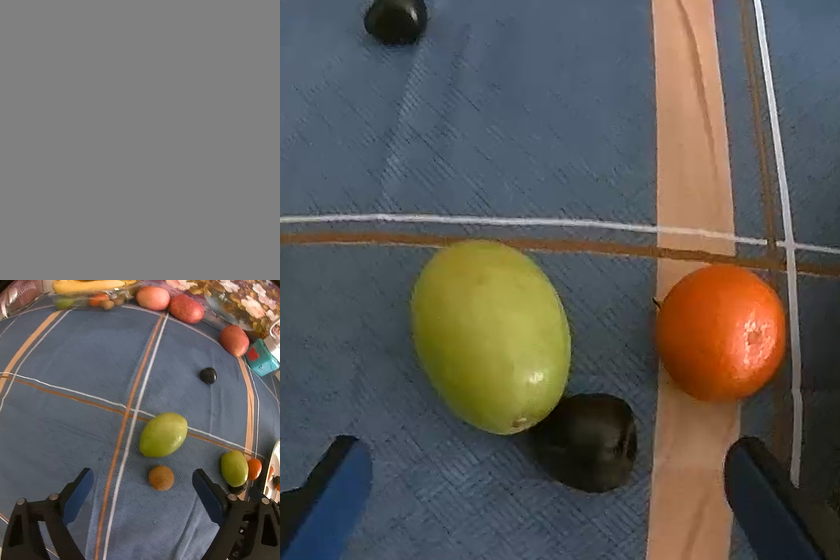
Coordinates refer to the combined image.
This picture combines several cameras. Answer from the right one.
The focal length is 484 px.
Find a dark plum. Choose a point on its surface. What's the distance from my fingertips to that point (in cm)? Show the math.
Where the fingertips would meet: pixel (548, 442), depth ≈ 12.9 cm
Dark plum: pixel (586, 442), depth ≈ 11.5 cm
Forward = object depth - fingertip depth = 11.5 - 12.9 = -1.4 cm
Right of the fingertips ≈ 0.9 cm
Down from the fingertips ≈ -0.4 cm
Straight-line distance = √(forward² + right² + down²) = √((-1.4)² + 0.9² + (-0.4)²) = 1.7 cm
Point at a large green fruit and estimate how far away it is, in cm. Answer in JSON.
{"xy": [490, 337], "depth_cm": 10.9}
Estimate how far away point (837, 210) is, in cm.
14.6
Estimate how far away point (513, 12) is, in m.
0.169
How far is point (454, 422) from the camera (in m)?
0.137
